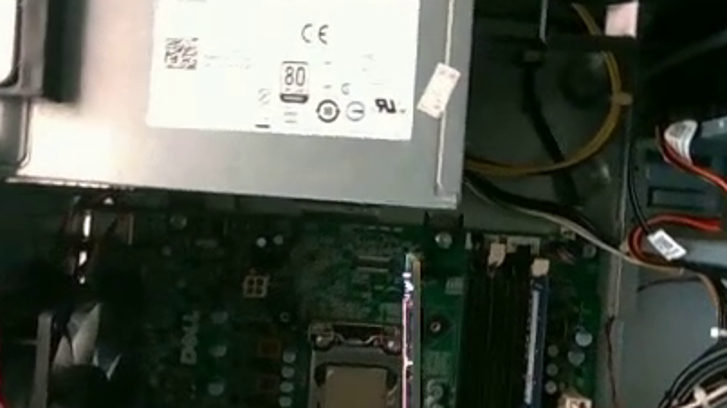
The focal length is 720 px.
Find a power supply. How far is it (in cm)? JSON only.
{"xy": [242, 67], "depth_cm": 21.2}
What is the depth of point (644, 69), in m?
0.357
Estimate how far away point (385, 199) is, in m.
0.213
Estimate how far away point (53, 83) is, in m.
0.208
